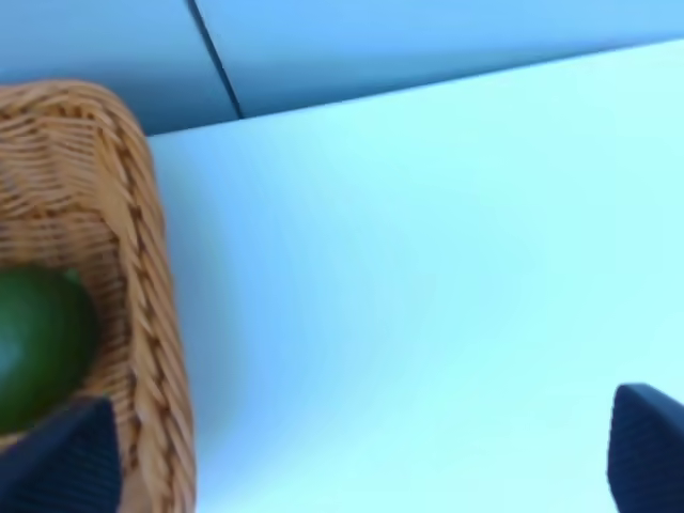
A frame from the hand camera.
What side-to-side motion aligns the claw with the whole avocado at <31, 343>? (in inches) left: 4.9 inches
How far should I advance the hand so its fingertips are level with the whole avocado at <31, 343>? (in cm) 13.6 centimeters
